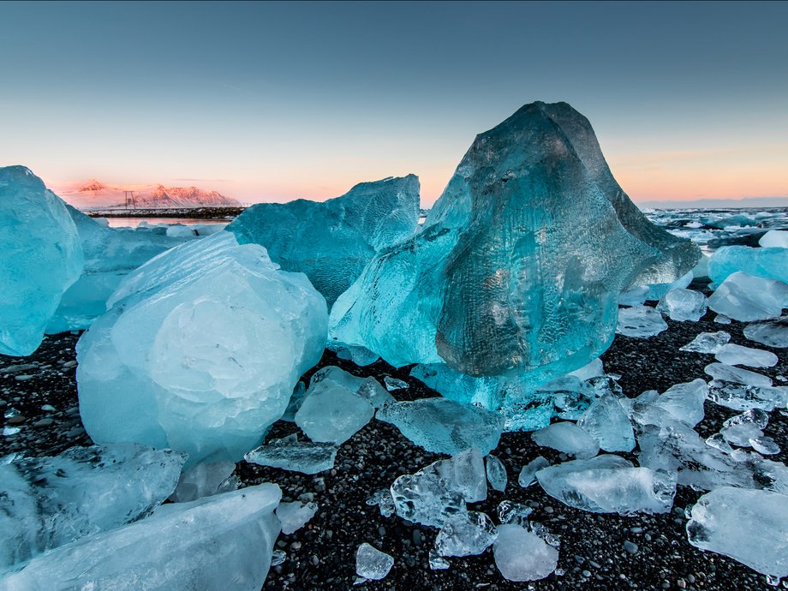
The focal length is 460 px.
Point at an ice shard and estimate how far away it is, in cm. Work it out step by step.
Pixel: (510, 259)
Edges: (354, 344), (621, 193)
Span in pixels = √((621 − 354)² + (344 − 193)²) = 307 px
Physical span ≈ 98.0 cm
Depth = focal length × physical span ÷ span in pixels = 460 × 98.0 ÷ 307 = 146.8 cm
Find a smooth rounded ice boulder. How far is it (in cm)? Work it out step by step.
Pixel: (199, 351)
Edges: (82, 420), (312, 286)
Span in pixels = √((312 − 82)² + (420 − 286)²) = 266 px
Physical span ≈ 75.0 cm
Depth = focal length × physical span ÷ span in pixels = 460 × 75.0 ÷ 266 = 129.7 cm
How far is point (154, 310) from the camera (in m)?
1.331
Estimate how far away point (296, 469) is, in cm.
121.8
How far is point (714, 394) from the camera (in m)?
1.557
